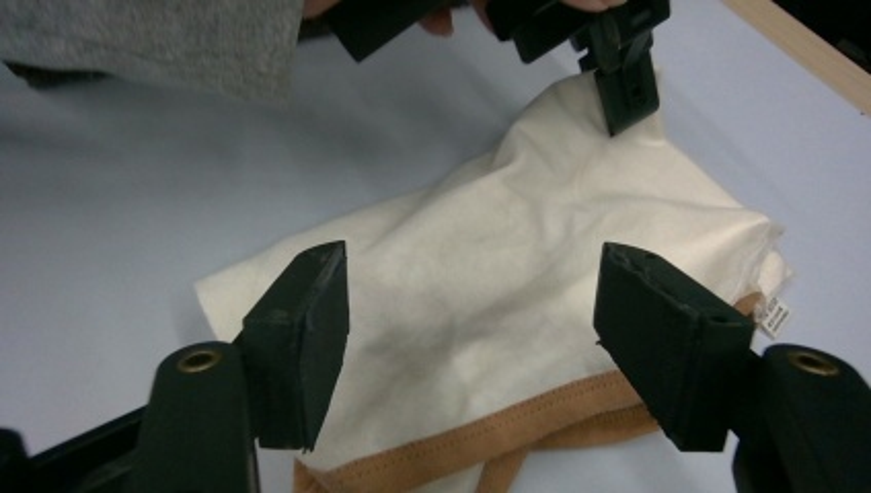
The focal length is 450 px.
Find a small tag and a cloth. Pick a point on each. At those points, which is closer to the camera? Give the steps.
Small tag: at (773, 315), depth ≈ 20.1 cm
Cloth: at (481, 381), depth ≈ 16.7 cm
Depths: 16.7 < 20.1
Answer: cloth
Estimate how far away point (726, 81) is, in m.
0.29
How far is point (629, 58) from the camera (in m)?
0.17
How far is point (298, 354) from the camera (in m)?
0.07
